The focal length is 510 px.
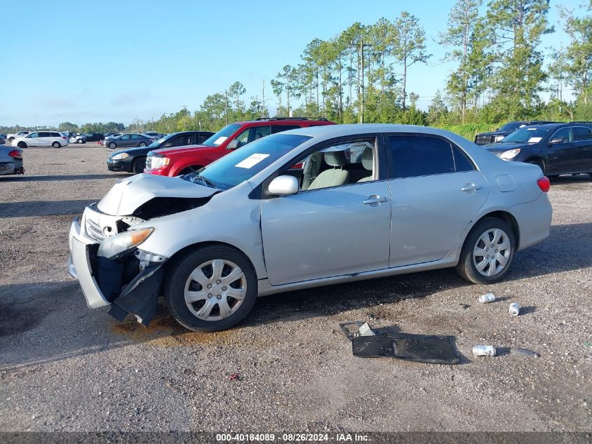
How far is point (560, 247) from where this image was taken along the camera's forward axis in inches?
281

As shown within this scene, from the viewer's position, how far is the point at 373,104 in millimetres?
48057

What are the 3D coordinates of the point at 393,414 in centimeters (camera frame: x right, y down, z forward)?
(60, 119, 317)

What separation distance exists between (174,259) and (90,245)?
0.75 metres

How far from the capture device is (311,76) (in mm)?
59529

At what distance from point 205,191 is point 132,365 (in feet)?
5.10

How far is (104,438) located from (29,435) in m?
0.43

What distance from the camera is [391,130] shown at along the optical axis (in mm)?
5187

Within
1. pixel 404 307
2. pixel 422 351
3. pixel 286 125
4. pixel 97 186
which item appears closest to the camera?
pixel 422 351

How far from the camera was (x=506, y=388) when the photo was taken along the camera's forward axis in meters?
3.46

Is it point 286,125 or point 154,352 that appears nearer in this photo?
point 154,352

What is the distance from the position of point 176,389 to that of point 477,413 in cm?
195

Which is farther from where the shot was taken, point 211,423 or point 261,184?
point 261,184

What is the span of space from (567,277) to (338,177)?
2.97 metres

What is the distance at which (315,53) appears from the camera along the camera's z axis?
183ft

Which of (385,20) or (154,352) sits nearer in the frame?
(154,352)

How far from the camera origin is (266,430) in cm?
301

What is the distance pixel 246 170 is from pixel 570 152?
12.6 meters

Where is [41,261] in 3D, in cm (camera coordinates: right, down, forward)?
(-328, 51, 660)

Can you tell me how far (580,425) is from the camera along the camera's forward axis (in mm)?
3036

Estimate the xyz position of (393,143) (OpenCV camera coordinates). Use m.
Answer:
(0.97, -0.79, 5.14)

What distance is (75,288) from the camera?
5517 mm

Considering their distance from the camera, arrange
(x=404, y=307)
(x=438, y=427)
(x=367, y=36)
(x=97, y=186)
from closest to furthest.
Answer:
(x=438, y=427)
(x=404, y=307)
(x=97, y=186)
(x=367, y=36)
